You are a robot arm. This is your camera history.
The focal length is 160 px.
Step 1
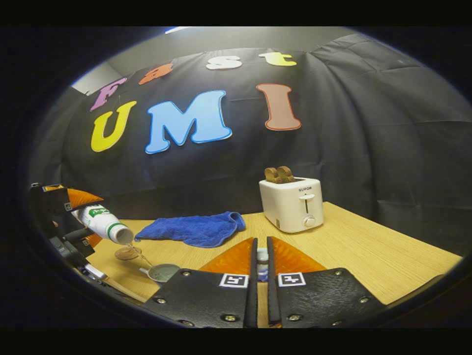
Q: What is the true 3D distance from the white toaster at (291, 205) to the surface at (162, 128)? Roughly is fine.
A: 62 centimeters
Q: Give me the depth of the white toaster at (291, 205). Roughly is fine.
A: 35 centimeters
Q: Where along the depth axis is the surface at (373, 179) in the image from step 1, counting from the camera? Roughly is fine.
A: 47 centimeters
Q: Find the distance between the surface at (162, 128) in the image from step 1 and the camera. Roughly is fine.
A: 61 centimeters
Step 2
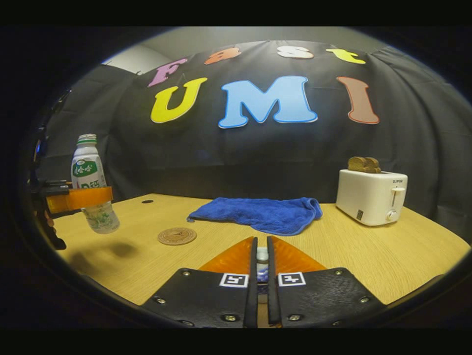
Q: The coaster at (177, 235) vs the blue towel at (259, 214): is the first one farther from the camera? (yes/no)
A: No
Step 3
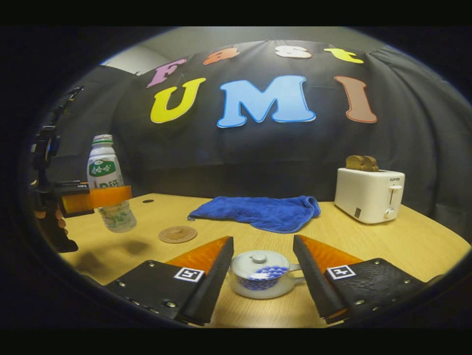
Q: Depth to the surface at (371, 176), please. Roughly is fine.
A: 26 centimeters
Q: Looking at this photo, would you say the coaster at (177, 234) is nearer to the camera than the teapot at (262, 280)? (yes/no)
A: No
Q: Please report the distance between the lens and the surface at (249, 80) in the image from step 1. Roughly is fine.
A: 60 centimeters
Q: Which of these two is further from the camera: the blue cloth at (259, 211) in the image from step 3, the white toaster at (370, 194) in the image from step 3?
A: The blue cloth
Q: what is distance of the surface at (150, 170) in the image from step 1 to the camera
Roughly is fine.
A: 64 centimeters
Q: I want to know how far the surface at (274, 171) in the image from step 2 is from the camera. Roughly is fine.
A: 59 centimeters
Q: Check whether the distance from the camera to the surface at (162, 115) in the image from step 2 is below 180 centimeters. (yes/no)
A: Yes
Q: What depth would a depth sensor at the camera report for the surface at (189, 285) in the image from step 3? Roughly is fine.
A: 6 centimeters
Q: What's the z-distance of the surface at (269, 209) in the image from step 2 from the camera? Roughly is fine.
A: 52 centimeters
